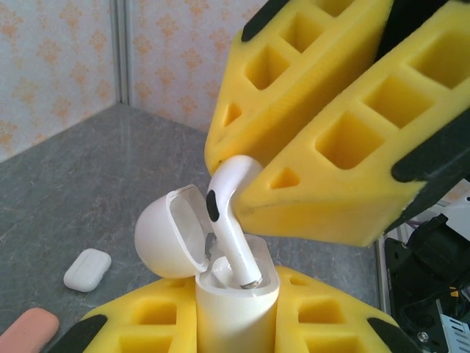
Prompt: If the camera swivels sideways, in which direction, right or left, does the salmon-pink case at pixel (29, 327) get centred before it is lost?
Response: left

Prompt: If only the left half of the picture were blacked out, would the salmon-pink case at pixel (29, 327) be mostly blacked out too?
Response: yes

